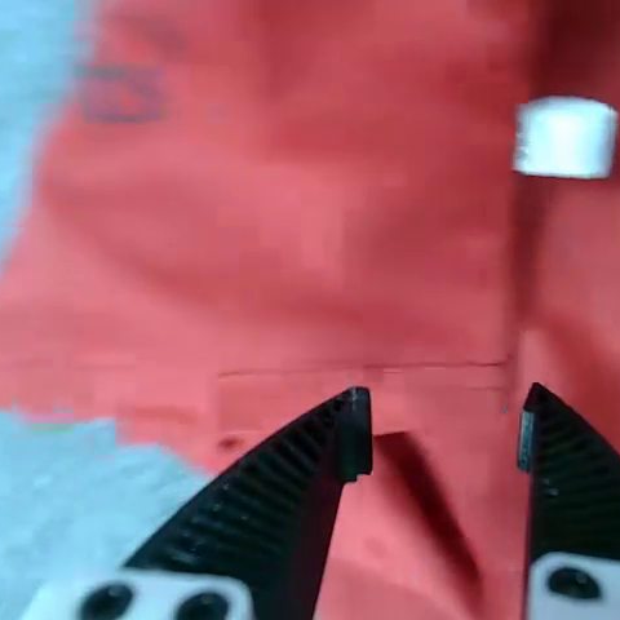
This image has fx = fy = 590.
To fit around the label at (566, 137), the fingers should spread 24 mm.
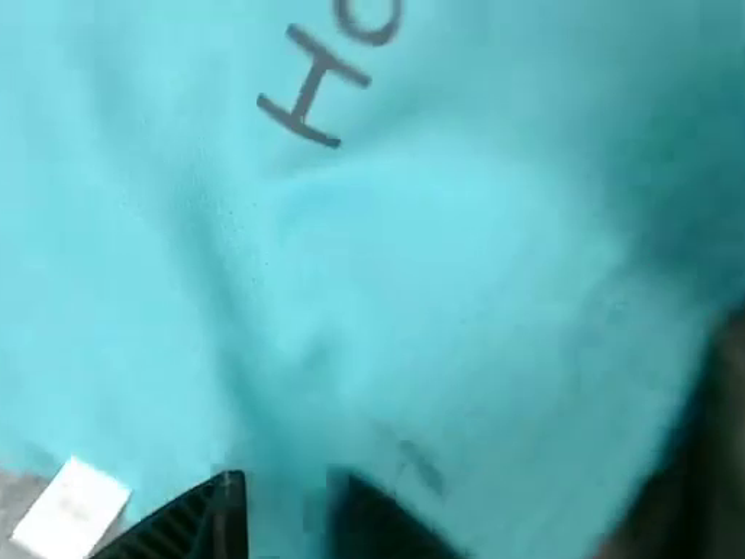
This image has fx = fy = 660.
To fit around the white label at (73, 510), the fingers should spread 17 mm.
